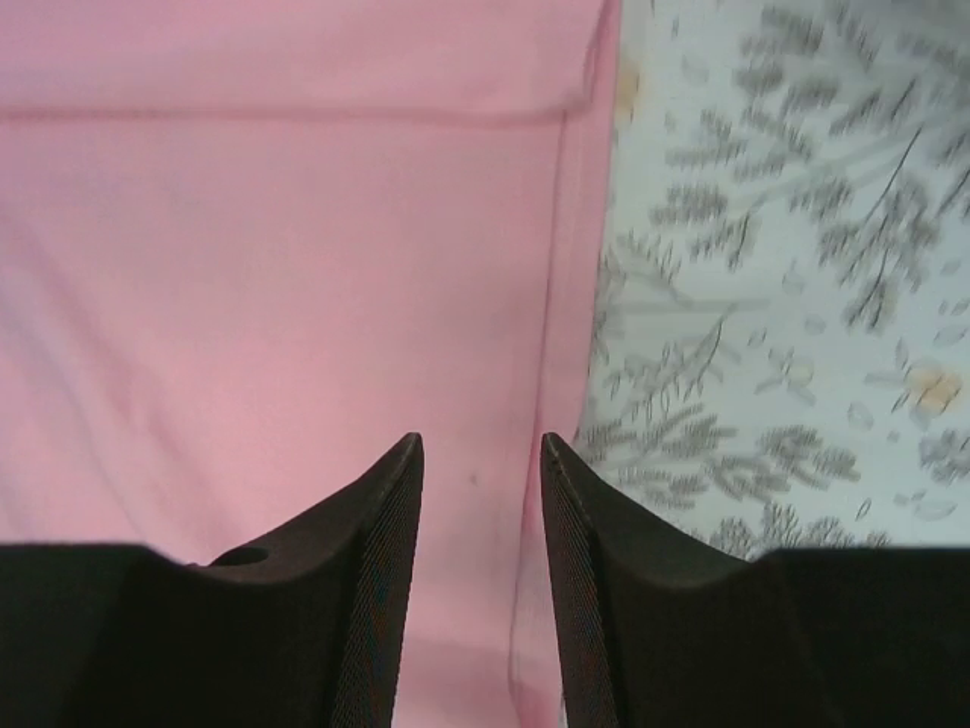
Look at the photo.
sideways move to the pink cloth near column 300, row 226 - left: 7 centimetres
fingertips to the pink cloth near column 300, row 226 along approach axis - 11 centimetres
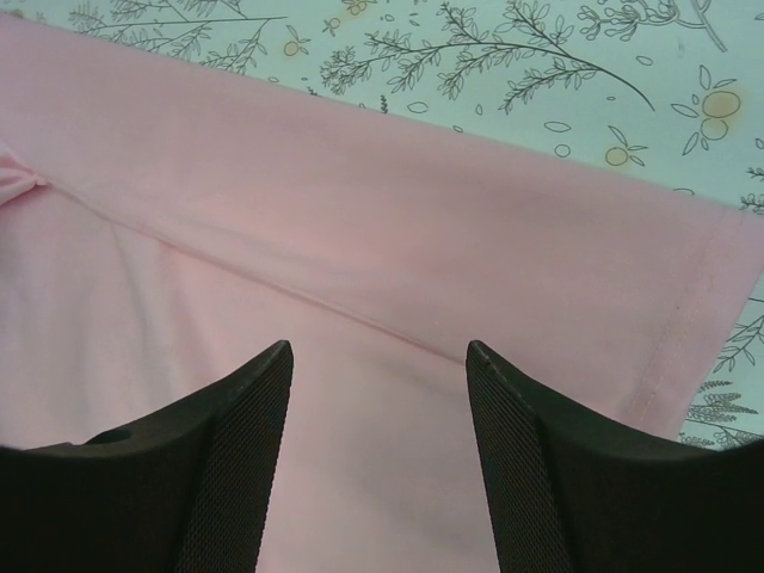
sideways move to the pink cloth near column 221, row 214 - left: 9 centimetres
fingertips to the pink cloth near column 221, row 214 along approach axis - 12 centimetres
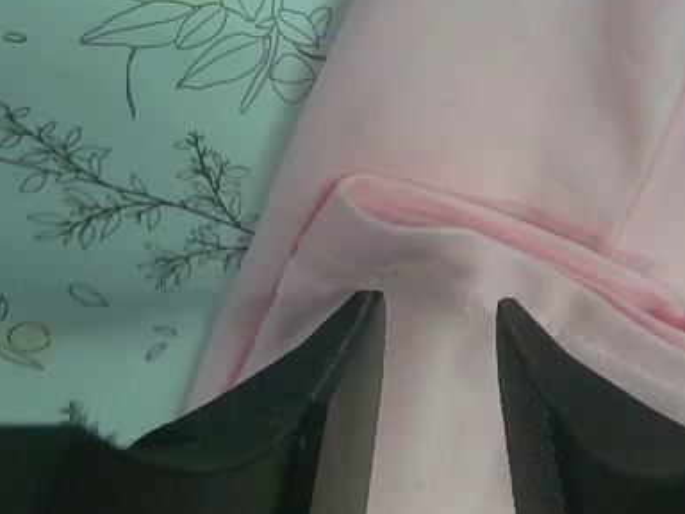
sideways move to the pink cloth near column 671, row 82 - right: 6 centimetres
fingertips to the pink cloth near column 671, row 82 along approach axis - 5 centimetres
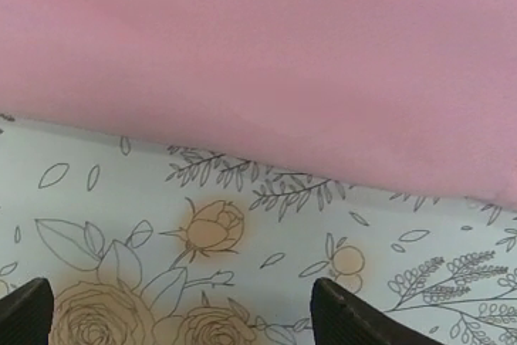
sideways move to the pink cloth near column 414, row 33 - right: 7 centimetres
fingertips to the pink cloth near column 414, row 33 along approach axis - 7 centimetres
